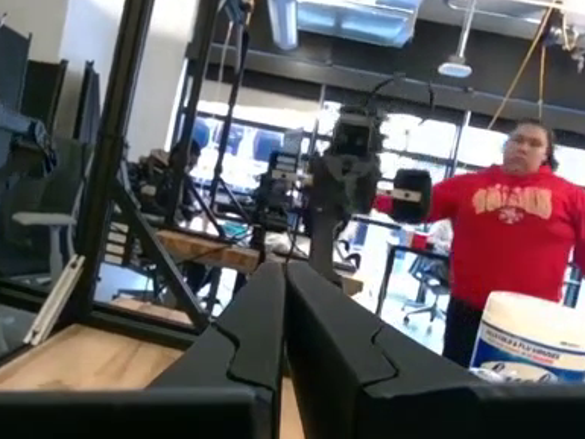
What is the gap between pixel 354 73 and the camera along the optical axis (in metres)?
4.459

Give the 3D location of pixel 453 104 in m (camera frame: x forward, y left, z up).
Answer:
(4.405, -1.384, 1.007)

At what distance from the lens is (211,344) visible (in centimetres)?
6.8

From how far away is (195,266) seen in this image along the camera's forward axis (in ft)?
6.218

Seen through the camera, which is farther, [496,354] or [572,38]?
[572,38]

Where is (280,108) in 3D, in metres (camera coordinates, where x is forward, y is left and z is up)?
(4.518, 0.121, 1.019)

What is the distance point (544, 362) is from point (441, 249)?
3.375m

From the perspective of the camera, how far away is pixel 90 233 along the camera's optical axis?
730 millimetres

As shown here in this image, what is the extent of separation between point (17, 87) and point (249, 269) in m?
2.654

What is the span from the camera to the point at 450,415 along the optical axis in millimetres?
44

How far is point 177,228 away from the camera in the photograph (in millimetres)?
1883

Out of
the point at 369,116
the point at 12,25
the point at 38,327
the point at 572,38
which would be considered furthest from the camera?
the point at 572,38

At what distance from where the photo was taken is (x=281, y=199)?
179.3cm

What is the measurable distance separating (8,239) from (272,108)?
293.2 centimetres

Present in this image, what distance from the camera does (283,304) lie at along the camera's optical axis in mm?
85

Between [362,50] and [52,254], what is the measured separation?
11.002 ft

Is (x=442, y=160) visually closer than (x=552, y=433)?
No

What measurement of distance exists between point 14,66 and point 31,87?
18.5cm

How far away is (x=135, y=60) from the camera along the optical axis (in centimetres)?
73.0

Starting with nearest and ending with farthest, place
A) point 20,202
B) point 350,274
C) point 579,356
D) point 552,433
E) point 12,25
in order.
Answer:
1. point 552,433
2. point 579,356
3. point 350,274
4. point 20,202
5. point 12,25

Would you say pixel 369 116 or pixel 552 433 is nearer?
pixel 552 433

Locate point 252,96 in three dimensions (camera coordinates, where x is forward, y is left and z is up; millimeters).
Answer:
(4520, 373, 1138)

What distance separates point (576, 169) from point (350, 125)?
173.80 inches
